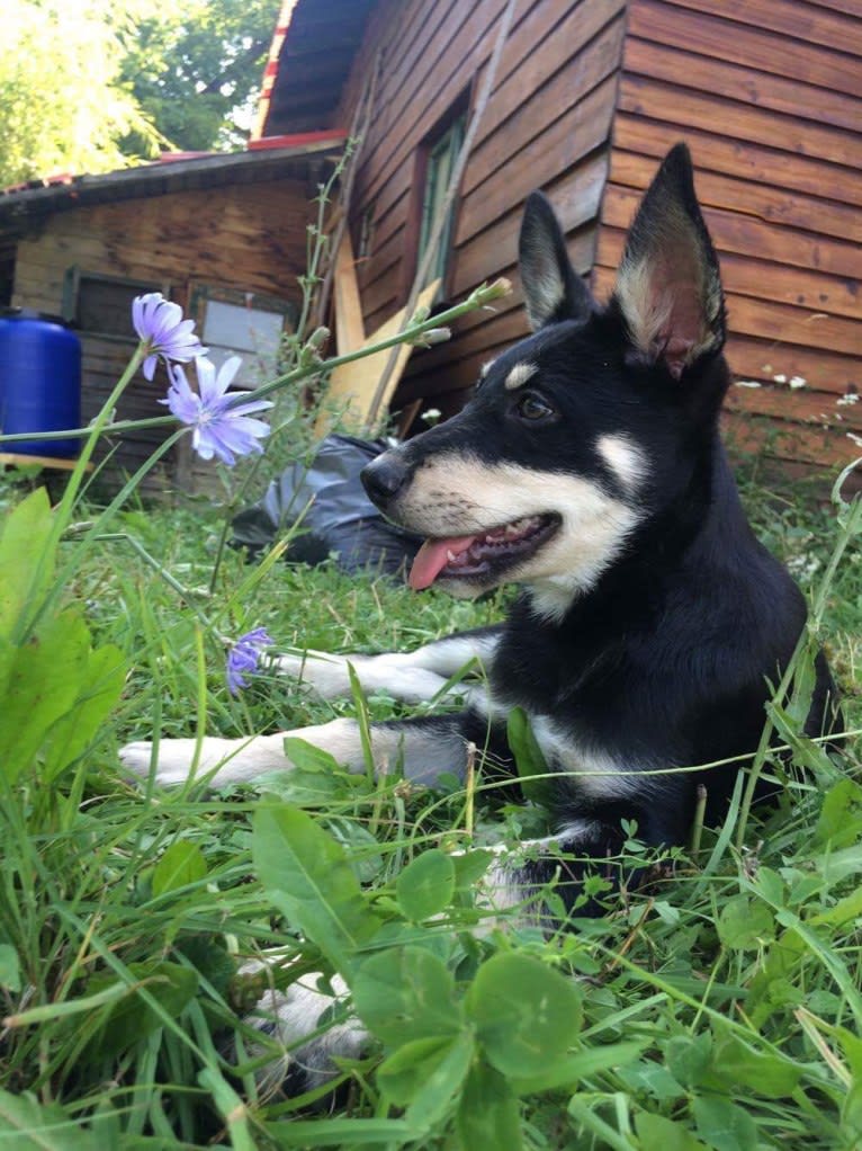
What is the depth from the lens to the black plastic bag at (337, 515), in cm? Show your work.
Edges: (232, 541), (420, 541)
Real size across the view ≈ 20.7 cm
Apparent size = 420 - 232 = 188 px
Focal length ≈ 950 px
Distance from the camera = focal length × real size / apparent size = 950 × 20.7 / 188 = 104.6 cm
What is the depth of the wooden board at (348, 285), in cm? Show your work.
Edges: (345, 230), (356, 349)
Real size across the view ≈ 28.0 cm
Apparent size = √((356 - 345)² + (349 - 230)²) = 120 px
Distance from the camera = focal length × real size / apparent size = 950 × 28.0 / 120 = 221.7 cm
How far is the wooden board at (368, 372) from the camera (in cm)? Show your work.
Edges: (439, 280), (316, 430)
Real size across the view ≈ 35.6 cm
Apparent size = √((439 - 316)² + (430 - 280)²) = 194 px
Distance from the camera = focal length × real size / apparent size = 950 × 35.6 / 194 = 174.3 cm
